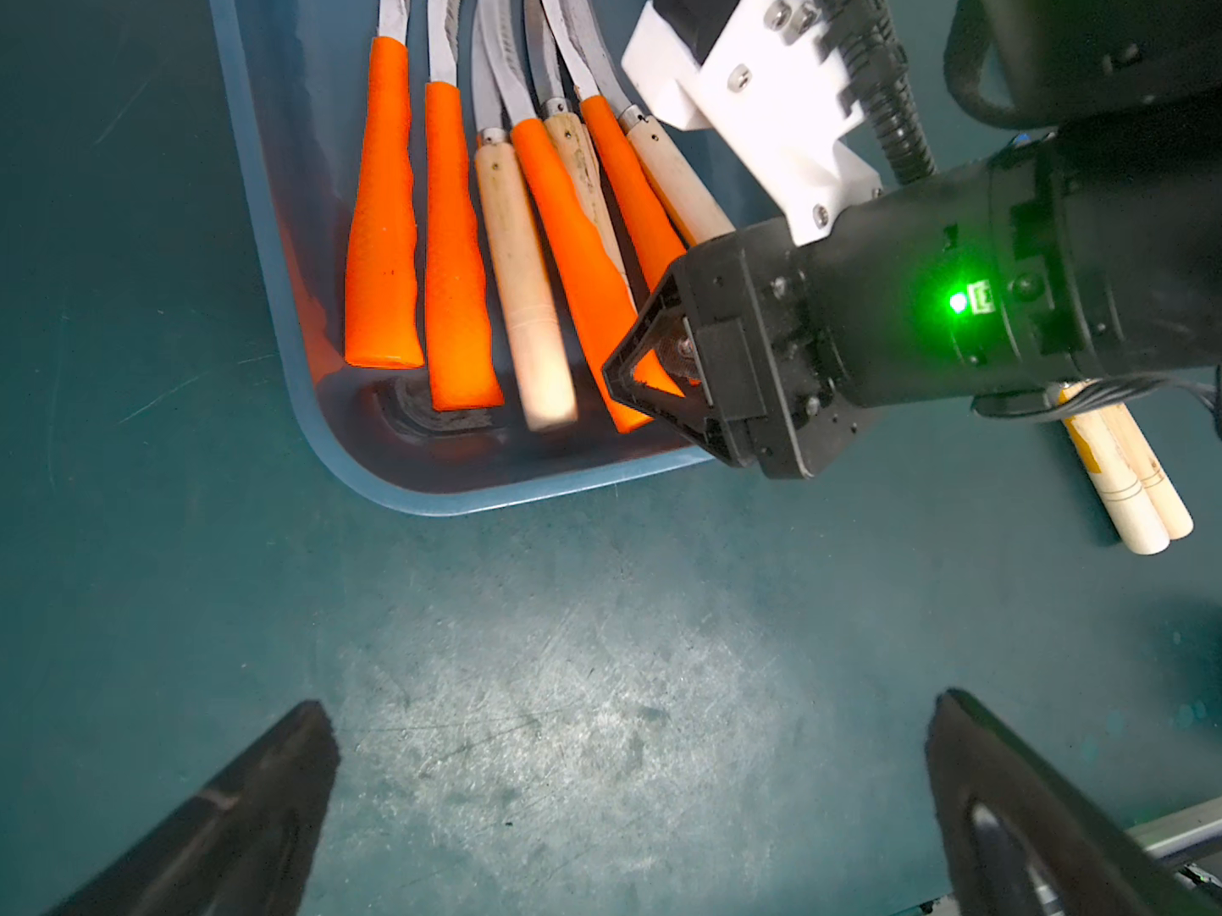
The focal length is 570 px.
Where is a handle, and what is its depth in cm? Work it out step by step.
Location: (378, 326)
Edges: (369, 70), (384, 367)
Apparent span = sqrt((384 - 369)^2 + (367 - 70)^2) = 297 px
True span: about 13.5 cm
Depth = focal length * true span / apparent span = 570 * 13.5 / 297 = 25.9 cm
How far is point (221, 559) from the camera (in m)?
0.247
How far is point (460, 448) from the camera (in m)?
0.272
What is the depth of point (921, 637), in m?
0.358
